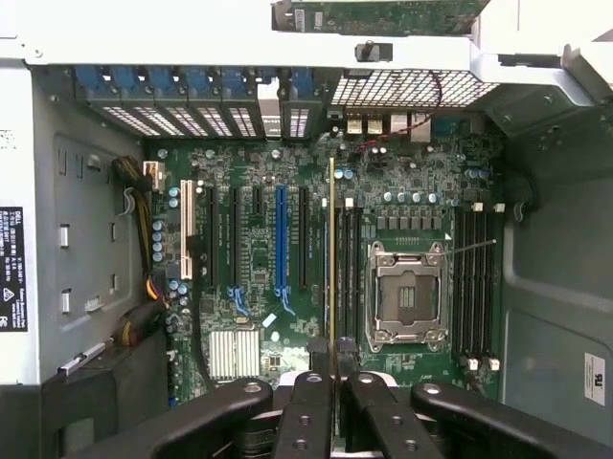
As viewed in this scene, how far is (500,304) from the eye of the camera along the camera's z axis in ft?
1.158

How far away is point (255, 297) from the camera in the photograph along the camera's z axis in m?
0.340

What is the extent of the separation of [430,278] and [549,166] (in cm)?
13.2

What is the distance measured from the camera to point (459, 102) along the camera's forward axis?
29.6cm

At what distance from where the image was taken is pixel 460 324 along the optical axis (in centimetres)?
34.9

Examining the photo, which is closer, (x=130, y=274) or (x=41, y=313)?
(x=41, y=313)

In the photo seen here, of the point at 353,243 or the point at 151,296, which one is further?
the point at 353,243

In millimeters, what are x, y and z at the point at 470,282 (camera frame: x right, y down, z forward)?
(153, 45, 347)

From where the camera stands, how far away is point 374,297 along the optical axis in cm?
34.4

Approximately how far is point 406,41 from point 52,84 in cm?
19.0

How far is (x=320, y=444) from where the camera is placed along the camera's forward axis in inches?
2.94

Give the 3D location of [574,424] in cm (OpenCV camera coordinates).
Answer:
(19.2, 13.6, 26.6)

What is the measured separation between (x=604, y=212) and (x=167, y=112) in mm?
295

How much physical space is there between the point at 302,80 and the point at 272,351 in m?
0.234

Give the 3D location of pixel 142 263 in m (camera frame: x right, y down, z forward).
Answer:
(-0.143, 0.026, 0.330)

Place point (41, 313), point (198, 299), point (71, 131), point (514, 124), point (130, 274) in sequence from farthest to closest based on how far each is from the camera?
point (198, 299), point (130, 274), point (514, 124), point (71, 131), point (41, 313)

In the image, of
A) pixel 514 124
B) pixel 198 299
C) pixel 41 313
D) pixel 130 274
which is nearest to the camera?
pixel 41 313

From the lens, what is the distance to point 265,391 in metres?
0.099

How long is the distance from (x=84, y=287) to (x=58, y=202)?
0.193 ft

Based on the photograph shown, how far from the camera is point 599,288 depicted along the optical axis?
0.810 ft

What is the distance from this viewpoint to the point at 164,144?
33.3 cm

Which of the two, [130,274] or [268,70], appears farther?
[130,274]

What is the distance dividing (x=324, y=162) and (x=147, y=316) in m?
0.194
